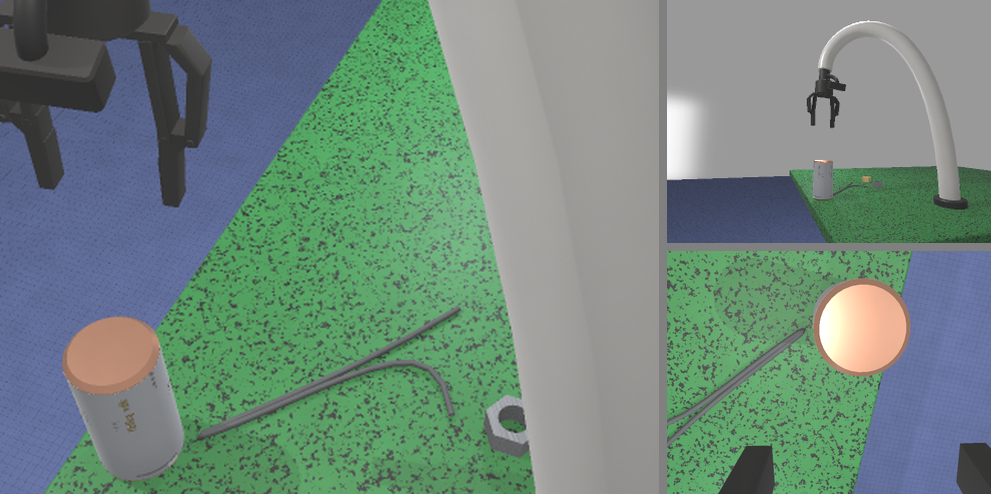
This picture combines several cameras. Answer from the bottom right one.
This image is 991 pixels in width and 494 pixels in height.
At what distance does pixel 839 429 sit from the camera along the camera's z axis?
0.383m

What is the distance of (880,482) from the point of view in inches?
44.47

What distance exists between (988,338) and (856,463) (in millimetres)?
804

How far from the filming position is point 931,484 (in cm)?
114.0

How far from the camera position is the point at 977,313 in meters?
1.022

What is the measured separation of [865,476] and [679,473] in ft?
2.671

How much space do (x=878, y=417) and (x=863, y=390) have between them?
725 mm

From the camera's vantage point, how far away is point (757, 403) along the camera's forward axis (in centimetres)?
37.3

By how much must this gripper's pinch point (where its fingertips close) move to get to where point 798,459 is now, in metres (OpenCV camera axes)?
(-0.047, 0.060, 0.257)

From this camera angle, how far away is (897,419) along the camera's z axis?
3.558ft

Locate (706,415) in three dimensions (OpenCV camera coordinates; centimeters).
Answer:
(-12.6, 4.5, 37.4)

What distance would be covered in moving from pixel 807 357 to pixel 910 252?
14.4cm

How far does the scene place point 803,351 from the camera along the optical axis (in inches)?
14.29

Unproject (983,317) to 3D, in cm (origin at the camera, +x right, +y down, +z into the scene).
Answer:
(44.4, -15.6, 102.5)

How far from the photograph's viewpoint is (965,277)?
0.997 m

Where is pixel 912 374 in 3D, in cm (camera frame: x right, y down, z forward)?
(24.7, 0.5, 105.5)

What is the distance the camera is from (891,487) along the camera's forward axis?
113.5cm

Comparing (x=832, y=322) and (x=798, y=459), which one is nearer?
(x=832, y=322)

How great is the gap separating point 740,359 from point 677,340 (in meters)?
0.063

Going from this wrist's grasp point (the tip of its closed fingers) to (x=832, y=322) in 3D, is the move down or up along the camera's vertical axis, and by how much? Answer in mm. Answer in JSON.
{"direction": "up", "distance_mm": 66}

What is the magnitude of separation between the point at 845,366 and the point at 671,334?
201 mm
